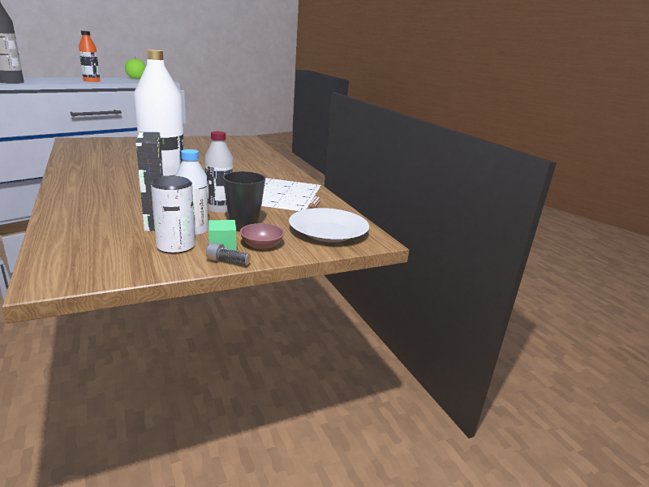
Weighing the plate at column 328, row 224 against the bolt at column 222, row 253 for camera distance, the nearer is the bolt.
Looking at the spot at pixel column 156, row 238 and the spot at pixel column 532, row 457, the one further back is the spot at pixel column 532, row 457.
In this image, the depth of the spot at pixel column 340, row 138 is roughly 1.750 m.
Measured from the camera, the bottle at column 217, row 170 is 0.929 m away.
The range from the camera to the cup at column 243, row 196 is 0.844 m.
The spot at pixel column 159, row 446 and the bolt at column 222, row 253 are 0.690 m apart.
